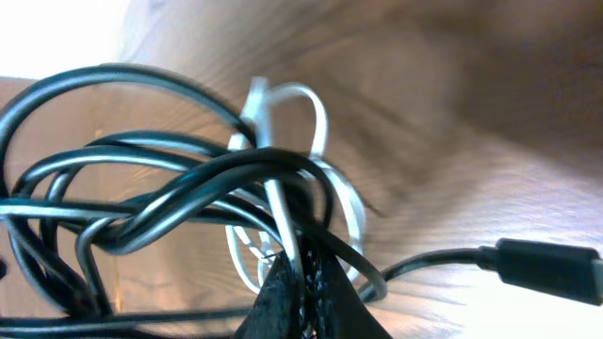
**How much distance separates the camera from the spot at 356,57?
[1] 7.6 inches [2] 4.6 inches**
1

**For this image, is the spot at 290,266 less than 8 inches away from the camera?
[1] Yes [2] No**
1

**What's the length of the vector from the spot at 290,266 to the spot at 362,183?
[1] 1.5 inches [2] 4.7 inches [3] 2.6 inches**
2

